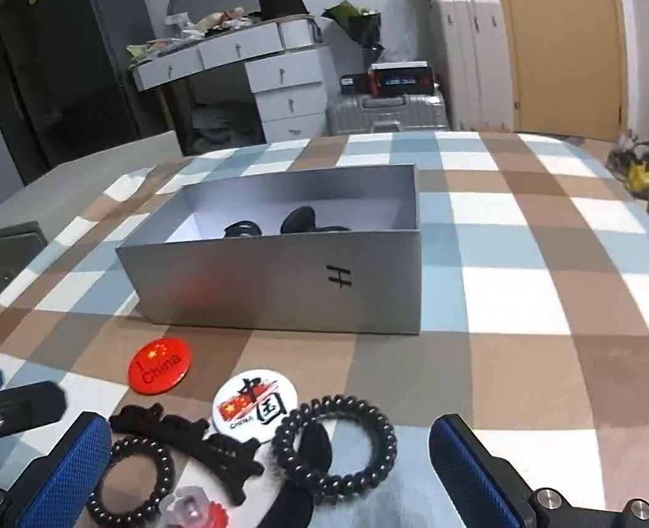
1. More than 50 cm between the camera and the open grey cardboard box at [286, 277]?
Nope
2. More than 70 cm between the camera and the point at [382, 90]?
Yep
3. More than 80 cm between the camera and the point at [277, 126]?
Yep
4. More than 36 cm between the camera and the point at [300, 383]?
Nope
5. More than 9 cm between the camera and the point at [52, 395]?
Yep
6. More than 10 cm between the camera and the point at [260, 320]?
Yep
